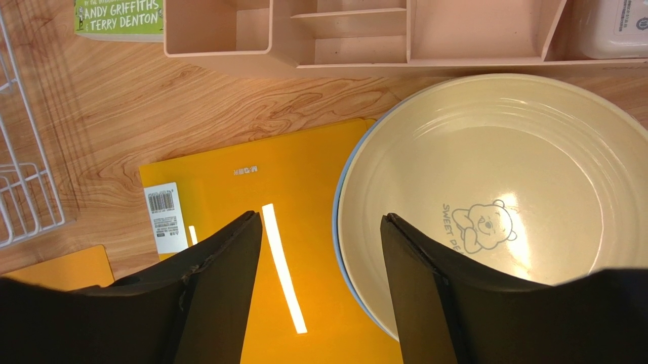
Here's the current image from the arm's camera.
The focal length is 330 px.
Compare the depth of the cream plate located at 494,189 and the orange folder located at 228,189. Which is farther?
orange folder
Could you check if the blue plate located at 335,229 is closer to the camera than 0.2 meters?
No
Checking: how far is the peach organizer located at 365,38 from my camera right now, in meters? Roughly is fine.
0.26
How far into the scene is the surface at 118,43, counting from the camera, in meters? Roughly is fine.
0.35
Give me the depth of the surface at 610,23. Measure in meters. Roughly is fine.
0.17
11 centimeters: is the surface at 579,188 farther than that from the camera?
Yes
